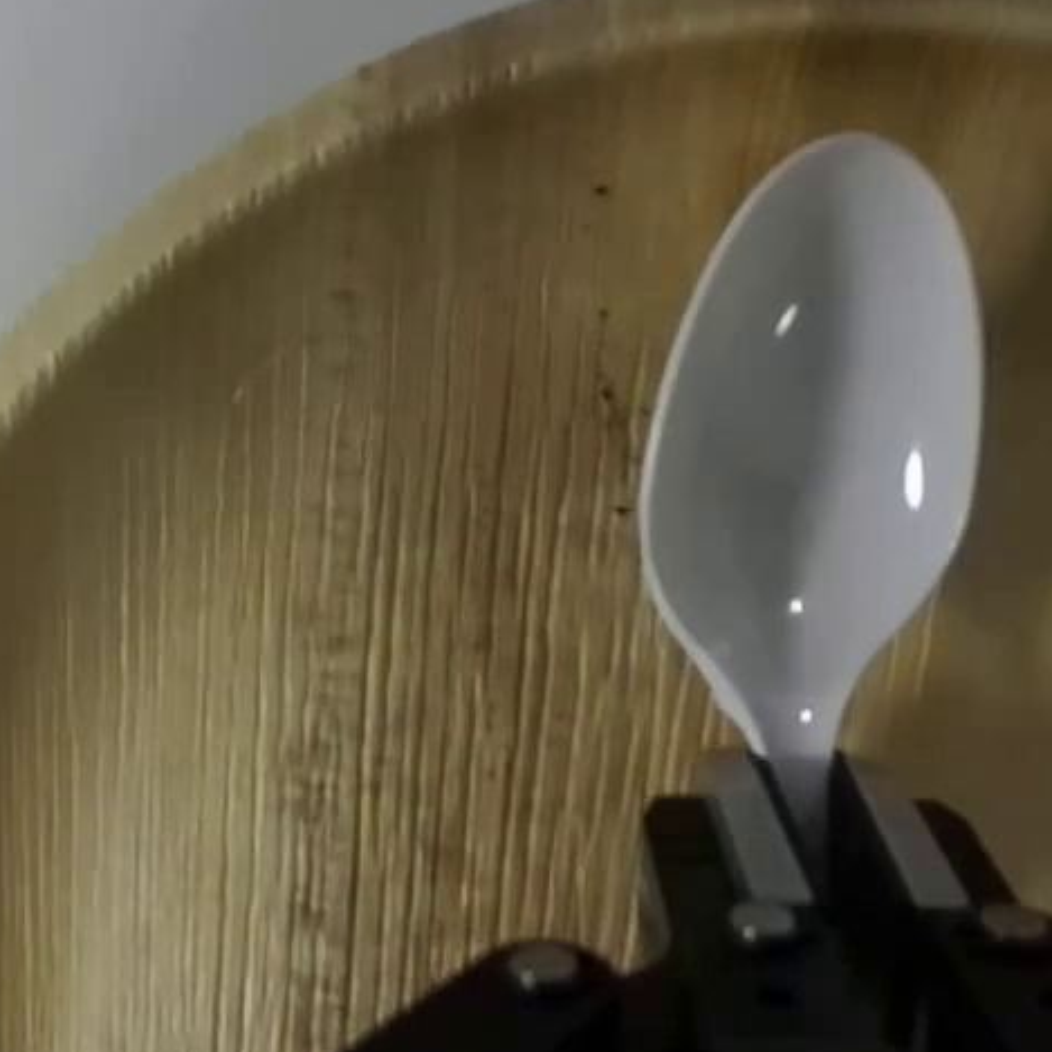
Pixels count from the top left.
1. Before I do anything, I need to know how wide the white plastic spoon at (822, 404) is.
Probably around 0.036 m.
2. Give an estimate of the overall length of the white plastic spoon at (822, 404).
Probably 0.063 m.
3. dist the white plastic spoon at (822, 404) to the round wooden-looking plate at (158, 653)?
Straight line: 0.088 m.
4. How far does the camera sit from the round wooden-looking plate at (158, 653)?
It's roughly 0.196 m from the lens.
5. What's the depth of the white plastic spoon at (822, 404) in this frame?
About 0.168 m.
